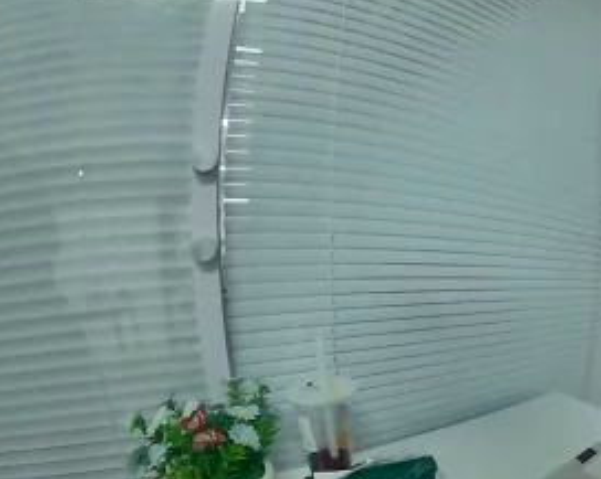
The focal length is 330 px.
The spot at (171, 102) farther than the spot at (259, 442) by?
Options: 69 mm | 228 mm | 126 mm | 38 mm
126 mm
How far away from the viewer does the spot at (213, 338) sit?
Options: 232 mm | 445 mm
445 mm
What is the distance between the camera and the spot at (522, 49)?
Options: 584 mm | 1215 mm
584 mm
Check: the spot at (157, 193) nearer than 800 mm to camera?
Options: No | Yes
Yes
Report the depth value at the spot at (597, 471).
Options: 142 mm | 438 mm | 301 mm | 207 mm
207 mm
What depth would a depth sensor at the camera report for the spot at (325, 124)?
Options: 505 mm | 853 mm
505 mm
What is the direct line distance between the spot at (213, 338) and the spot at (597, 471)?
Options: 264 mm | 514 mm
514 mm
